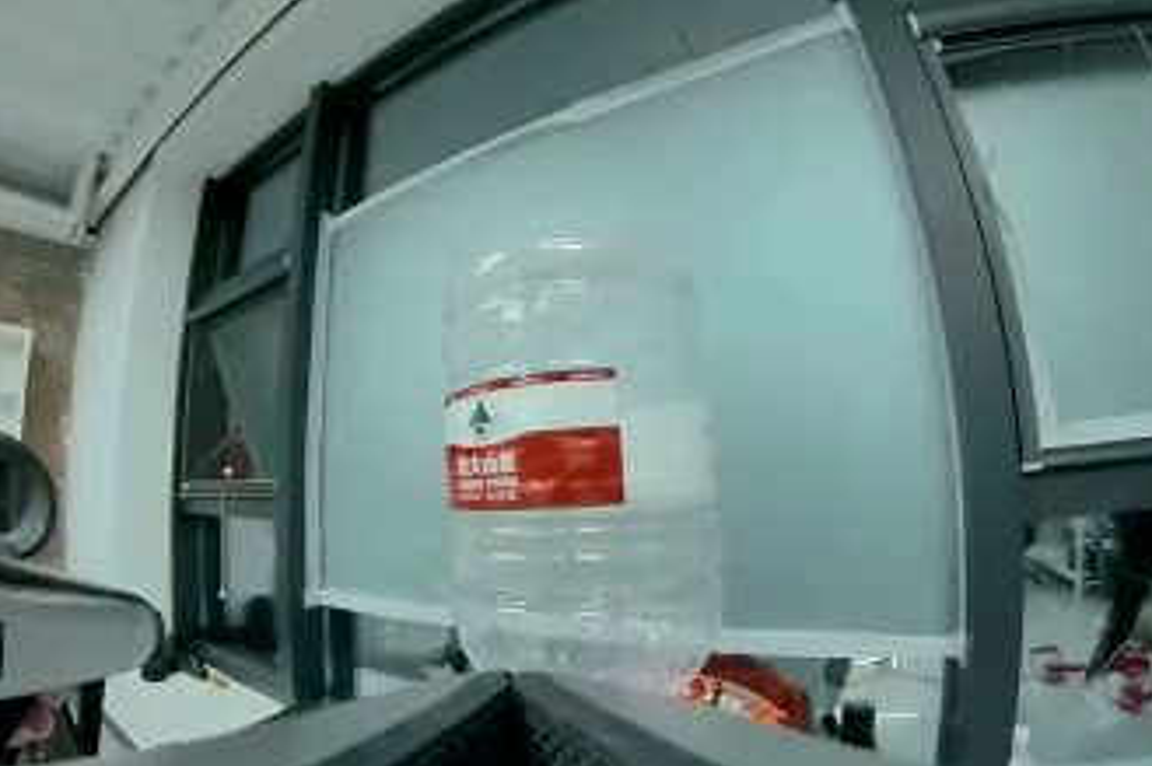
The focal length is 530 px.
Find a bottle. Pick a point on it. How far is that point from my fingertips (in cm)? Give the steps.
Where the fingertips would meet: pixel (488, 650), depth ≈ 10.7 cm
Bottle: pixel (583, 508), depth ≈ 36.1 cm
Ahead = object depth - fingertip depth = 36.1 - 10.7 = 25.4 cm
Right of the fingertips ≈ 5.0 cm
Down from the fingertips ≈ 2.1 cm
Straight-line distance = √(ahead² + right² + down²) = √(25.4² + 5.0² + 2.1²) = 26.0 cm
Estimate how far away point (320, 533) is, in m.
1.515
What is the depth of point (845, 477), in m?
0.803
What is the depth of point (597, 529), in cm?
36.0
